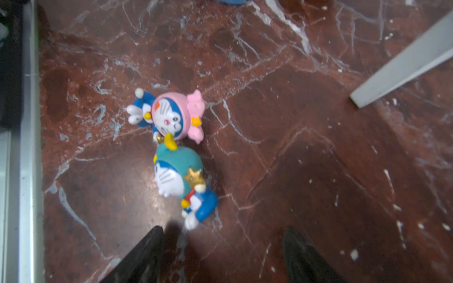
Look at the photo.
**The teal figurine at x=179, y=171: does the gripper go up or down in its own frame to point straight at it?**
up

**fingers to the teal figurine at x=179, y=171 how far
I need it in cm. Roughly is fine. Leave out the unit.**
4

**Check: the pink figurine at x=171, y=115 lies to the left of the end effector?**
yes

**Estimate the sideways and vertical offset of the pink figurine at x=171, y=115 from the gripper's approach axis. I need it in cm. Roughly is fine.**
3 left, then 6 up

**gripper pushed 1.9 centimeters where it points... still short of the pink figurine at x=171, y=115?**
yes

